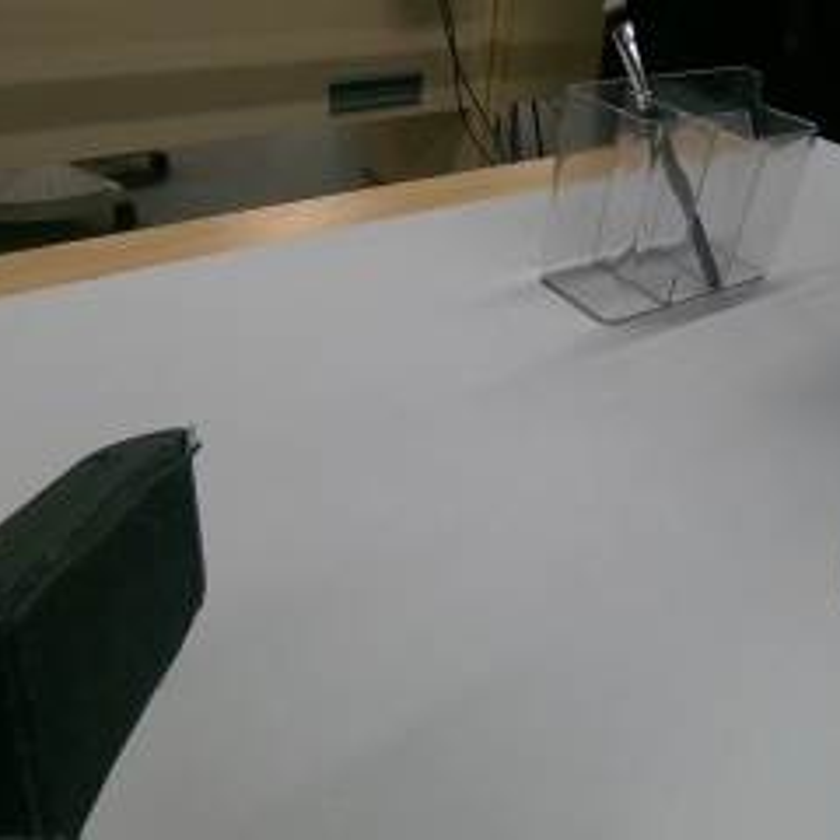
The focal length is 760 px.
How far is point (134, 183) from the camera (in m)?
2.054
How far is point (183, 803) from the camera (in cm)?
18.6
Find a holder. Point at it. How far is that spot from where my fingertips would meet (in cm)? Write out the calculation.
Where the fingertips would meet: pixel (513, 470), depth ≈ 11.4 cm
Holder: pixel (680, 166), depth ≈ 34.4 cm
Forward = object depth - fingertip depth = 34.4 - 11.4 = 23.0 cm
Right of the fingertips ≈ 9.5 cm
Down from the fingertips ≈ -12.3 cm
Straight-line distance = sqrt(forward^2 + right^2 + down^2) = sqrt(23.0^2 + 9.5^2 + (-12.3)^2) = 27.8 cm
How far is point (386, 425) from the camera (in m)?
0.311
